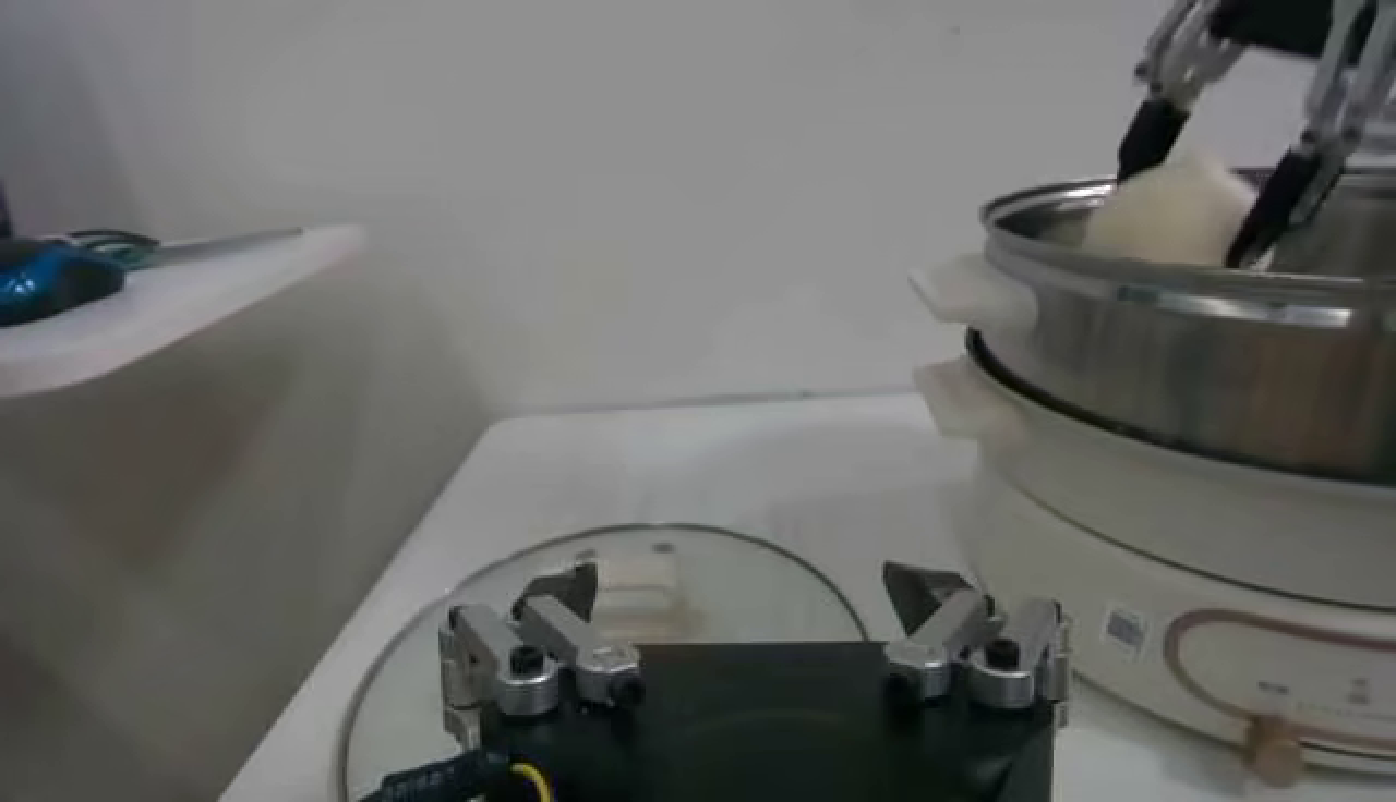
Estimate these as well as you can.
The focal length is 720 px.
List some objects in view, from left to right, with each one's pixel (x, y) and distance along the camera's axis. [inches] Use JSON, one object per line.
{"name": "blue computer mouse", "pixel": [40, 280], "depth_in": 14.2}
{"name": "white shelf", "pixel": [166, 304], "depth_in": 15.1}
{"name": "glass lid", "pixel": [655, 582], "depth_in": 14.3}
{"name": "white electric cooker", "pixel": [1250, 609], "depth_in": 11.2}
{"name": "stainless steel steamer pot", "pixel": [1292, 365], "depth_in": 9.6}

